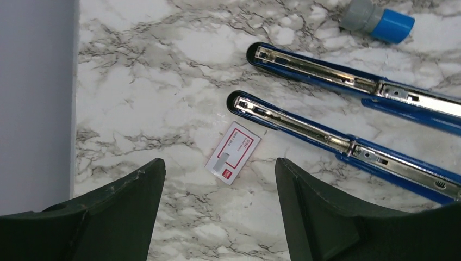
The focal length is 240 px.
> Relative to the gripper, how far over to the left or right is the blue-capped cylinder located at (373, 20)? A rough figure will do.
6 in to the right
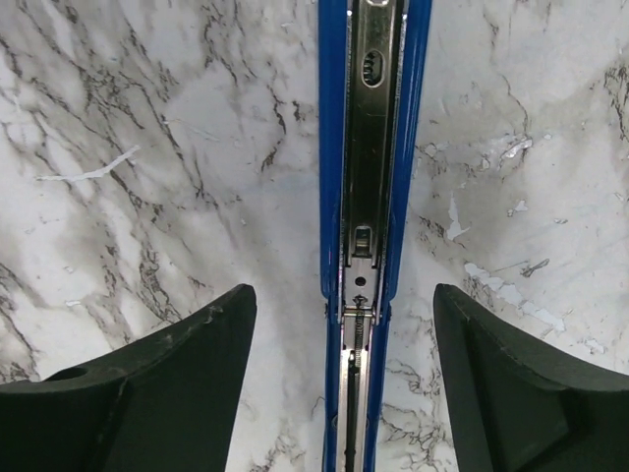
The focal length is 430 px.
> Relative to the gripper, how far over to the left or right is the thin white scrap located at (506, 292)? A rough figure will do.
3 in to the right
